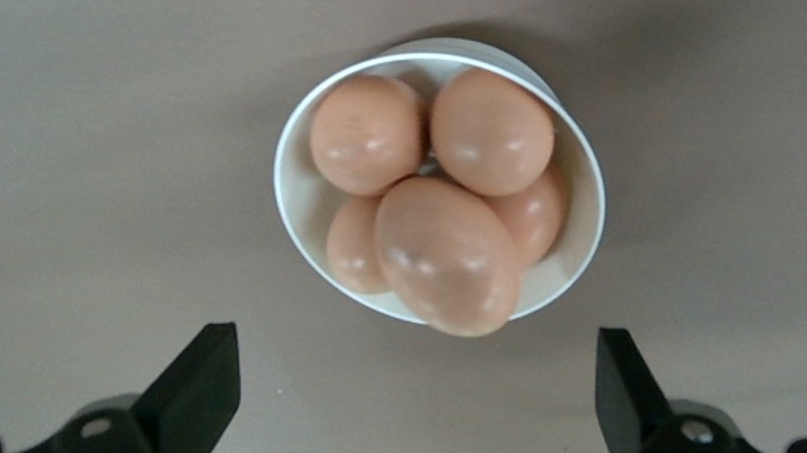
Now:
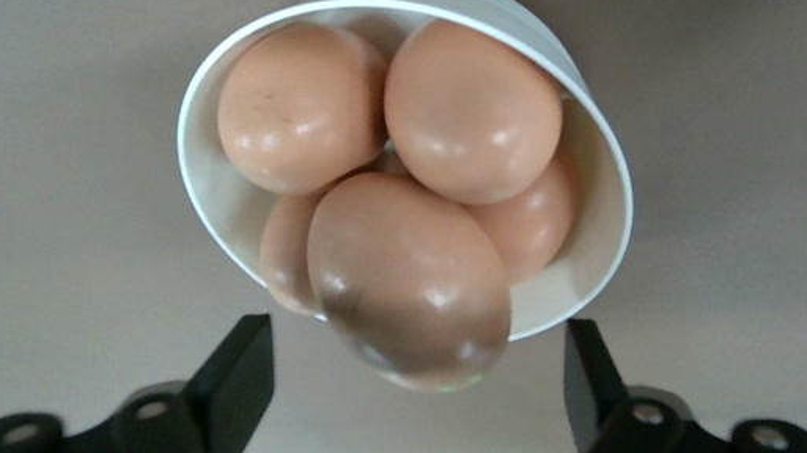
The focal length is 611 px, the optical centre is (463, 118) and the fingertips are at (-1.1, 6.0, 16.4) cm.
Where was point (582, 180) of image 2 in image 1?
[568, 190]
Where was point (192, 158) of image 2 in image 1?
[284, 171]
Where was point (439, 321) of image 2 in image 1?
[470, 279]
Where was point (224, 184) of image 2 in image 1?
[303, 195]
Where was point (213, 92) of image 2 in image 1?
[308, 120]
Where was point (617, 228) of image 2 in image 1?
[594, 220]
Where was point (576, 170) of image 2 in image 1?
[564, 183]
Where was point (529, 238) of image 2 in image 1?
[531, 228]
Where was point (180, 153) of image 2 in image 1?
[276, 167]
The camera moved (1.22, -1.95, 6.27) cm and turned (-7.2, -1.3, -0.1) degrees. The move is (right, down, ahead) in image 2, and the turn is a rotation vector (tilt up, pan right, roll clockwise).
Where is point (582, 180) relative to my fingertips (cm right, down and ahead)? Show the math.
Match in image 1: (568, 190)
Lens distortion: small
With the camera's turn undone = (568, 190) rotated by (7.2, 1.3, 0.1) degrees = (582, 113)
Disparity in y = 113 − 180 = -67 px
Pixels from centre = 113 − 118 = -5 px
Depth = (focal length × move down − pixels from centre × move ahead) / disparity = (611 × (-1.95) − (-5) × 6.27) / (-67) = (-1191.45 − (-31.35)) / (-67) = -1160.1 / (-67) = 17.3 cm
Right of the camera = (x − centre x) × depth / focal length = (582 − 463) × 17.3 / 611 = 3.4 cm
Down from the camera = (y − centre y) × depth / focal length = (180 − 118) × 17.3 / 611 = 1.8 cm
From the fingertips = (right, down, depth) − fingertips = (3.4, 1.8, 17.3) − (-1.1, 6.0, 16.4) = (4.5, -4.2, 0.9) cm
Between the fingers? no
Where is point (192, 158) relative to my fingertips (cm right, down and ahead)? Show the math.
Match in image 1: (284, 171)
Lens distortion: small
With the camera's turn undone = (284, 171) rotated by (7.2, 1.3, 0.1) degrees = (299, 94)
Disparity in x = 299 − 192 = 107 px
Pixels from centre = 299 − 463 = -164 px
Depth = (focal length × move right − pixels from centre × move ahead) / disparity = (611 × 1.22 − (-164) × 6.27) / 107 = (745.42 − (-1028.28)) / 107 = 1773.7 / 107 = 16.6 cm
Right of the camera = (x − centre x) × depth / focal length = (192 − 463) × 16.6 / 611 = -7.4 cm
Down from the camera = (y − centre y) × depth / focal length = (158 − 118) × 16.6 / 611 = 1.1 cm
From the fingertips = (right, down, depth) − fingertips = (-7.4, 1.1, 16.6) − (-1.1, 6.0, 16.4) = (-6.3, -4.9, 0.2) cm
Between the fingers? no
